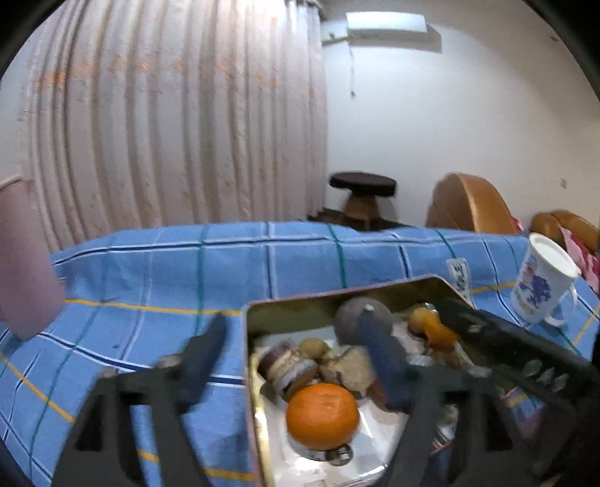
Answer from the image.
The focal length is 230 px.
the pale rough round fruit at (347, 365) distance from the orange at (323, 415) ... 1.5 inches
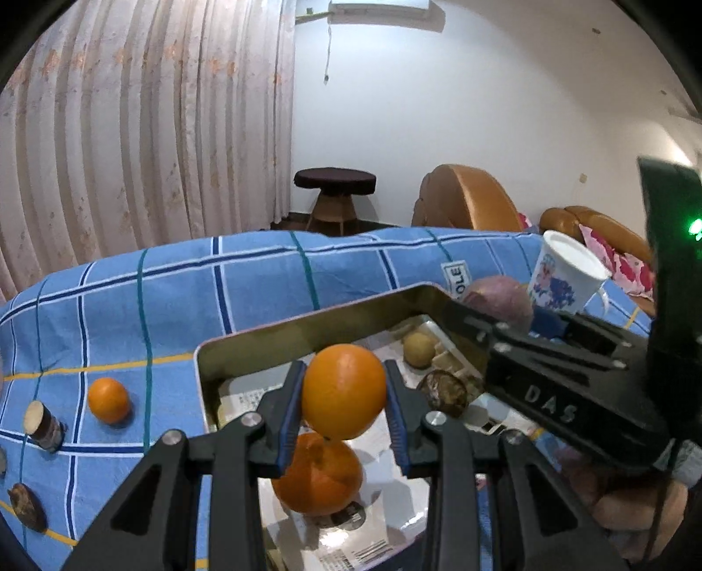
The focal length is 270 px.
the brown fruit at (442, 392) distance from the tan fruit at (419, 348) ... 1.9 inches
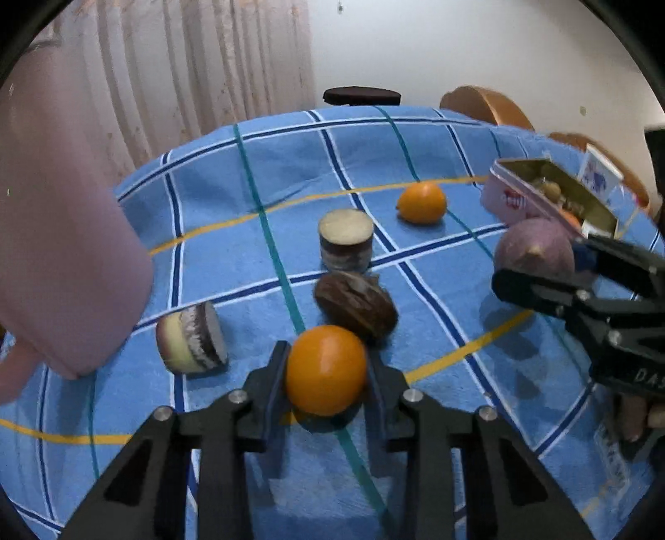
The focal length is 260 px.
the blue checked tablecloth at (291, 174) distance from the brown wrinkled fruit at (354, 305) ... 6.0 inches
